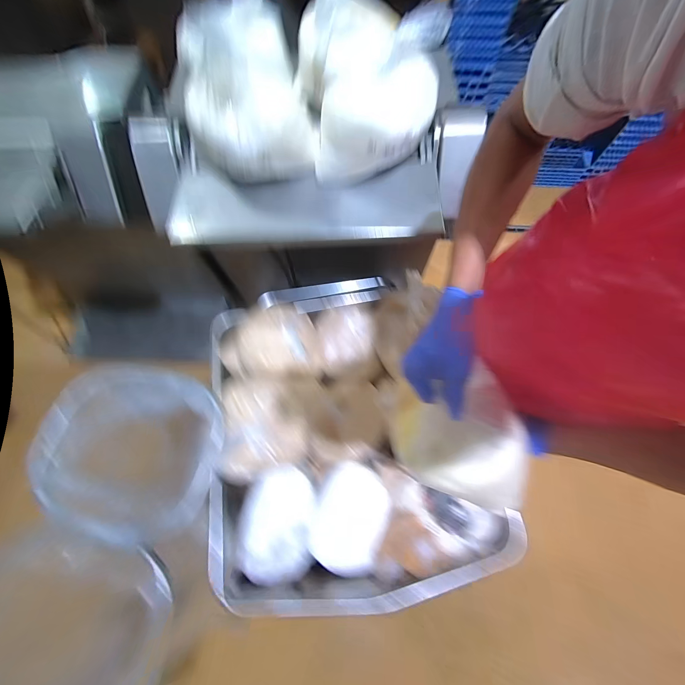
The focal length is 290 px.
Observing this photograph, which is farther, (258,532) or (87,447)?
(258,532)

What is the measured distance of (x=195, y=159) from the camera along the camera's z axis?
0.701m

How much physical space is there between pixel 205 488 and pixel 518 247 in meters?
0.699

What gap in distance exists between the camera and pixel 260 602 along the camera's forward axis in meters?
0.586

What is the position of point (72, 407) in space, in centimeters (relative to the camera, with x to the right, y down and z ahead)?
(-56.7, 13.6, 61.6)

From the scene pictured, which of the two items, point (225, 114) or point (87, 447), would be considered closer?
point (225, 114)

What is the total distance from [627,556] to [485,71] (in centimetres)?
270.6

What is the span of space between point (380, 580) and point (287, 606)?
8.75 inches

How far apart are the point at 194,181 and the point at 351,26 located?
1.574ft

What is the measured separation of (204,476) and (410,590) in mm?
486

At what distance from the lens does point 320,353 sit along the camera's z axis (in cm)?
83.3

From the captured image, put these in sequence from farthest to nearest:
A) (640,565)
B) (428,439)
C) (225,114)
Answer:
(640,565), (225,114), (428,439)

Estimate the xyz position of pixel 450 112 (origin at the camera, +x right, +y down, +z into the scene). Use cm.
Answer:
(26.4, -56.1, 71.7)

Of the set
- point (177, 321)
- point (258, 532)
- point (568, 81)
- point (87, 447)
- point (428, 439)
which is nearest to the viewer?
point (568, 81)

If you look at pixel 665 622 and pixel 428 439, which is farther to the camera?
pixel 665 622

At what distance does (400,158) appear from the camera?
64.8 cm

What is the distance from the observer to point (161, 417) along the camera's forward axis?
73.5 centimetres

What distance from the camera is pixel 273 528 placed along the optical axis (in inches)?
28.64

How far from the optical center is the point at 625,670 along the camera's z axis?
1.299 meters

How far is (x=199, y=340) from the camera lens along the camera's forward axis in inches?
54.62

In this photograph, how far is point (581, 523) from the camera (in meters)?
1.810

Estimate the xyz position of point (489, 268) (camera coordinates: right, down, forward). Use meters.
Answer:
(0.213, -0.107, 0.425)

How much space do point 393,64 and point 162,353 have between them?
146.9cm
